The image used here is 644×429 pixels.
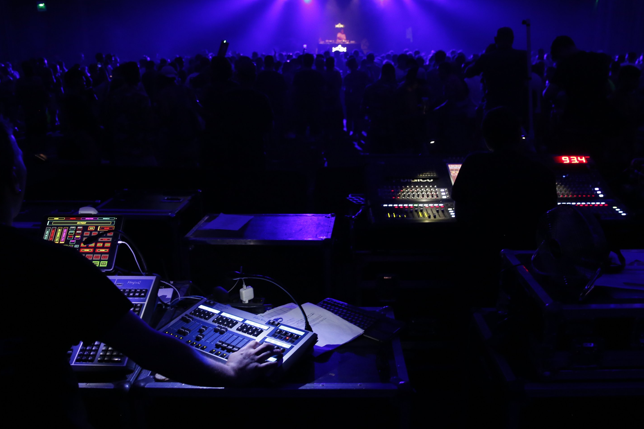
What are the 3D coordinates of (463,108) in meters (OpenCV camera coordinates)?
(1.48, -1.12, 5.62)

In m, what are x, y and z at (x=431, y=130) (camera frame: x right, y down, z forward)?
(1.24, -0.95, 6.10)

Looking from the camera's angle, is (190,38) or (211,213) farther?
(190,38)

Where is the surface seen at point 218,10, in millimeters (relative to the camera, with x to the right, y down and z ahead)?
(-3301, -6524, 17075)

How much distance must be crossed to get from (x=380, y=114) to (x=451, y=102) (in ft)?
2.68

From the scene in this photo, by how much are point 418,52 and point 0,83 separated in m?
8.21

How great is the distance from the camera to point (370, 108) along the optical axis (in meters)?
6.20

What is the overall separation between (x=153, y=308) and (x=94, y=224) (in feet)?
1.92

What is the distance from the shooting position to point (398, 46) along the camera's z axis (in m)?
19.2

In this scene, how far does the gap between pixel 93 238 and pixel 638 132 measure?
285 inches

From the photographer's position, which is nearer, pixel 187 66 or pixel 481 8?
pixel 187 66

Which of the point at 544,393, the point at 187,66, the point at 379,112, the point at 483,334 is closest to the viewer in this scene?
the point at 544,393

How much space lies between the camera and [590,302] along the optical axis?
5.31ft

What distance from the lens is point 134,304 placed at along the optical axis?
6.18 ft

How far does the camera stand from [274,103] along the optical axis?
6960mm

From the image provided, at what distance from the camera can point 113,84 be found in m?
5.70

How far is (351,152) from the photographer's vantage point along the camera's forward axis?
753cm

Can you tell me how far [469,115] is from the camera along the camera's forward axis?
560 cm

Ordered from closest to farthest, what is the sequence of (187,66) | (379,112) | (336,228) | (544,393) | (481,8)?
(544,393) → (336,228) → (379,112) → (187,66) → (481,8)

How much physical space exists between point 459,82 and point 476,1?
12222 millimetres

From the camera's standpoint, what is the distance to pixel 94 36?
636 inches

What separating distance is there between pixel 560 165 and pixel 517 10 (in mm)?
14695

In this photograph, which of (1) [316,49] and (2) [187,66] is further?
(1) [316,49]
